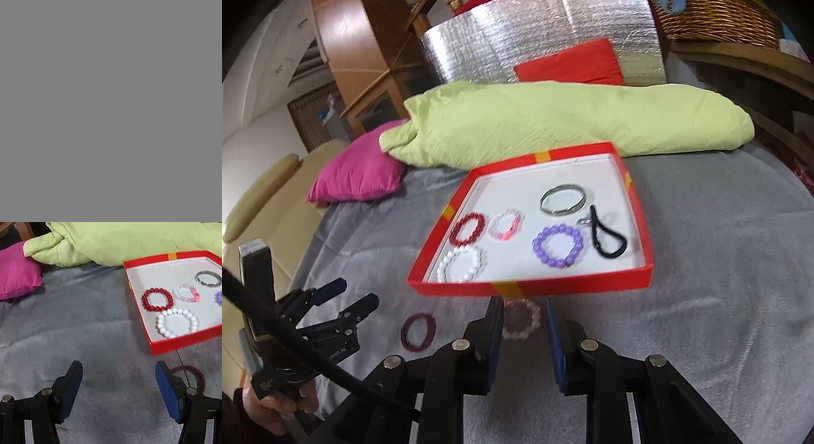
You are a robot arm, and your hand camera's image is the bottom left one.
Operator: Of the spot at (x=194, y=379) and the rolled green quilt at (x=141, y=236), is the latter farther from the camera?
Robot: yes
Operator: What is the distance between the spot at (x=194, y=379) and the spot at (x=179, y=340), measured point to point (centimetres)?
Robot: 5.3 cm
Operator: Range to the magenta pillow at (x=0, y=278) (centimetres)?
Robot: 36.1 cm
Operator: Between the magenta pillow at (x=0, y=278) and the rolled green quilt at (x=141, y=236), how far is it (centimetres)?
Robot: 47.1 cm
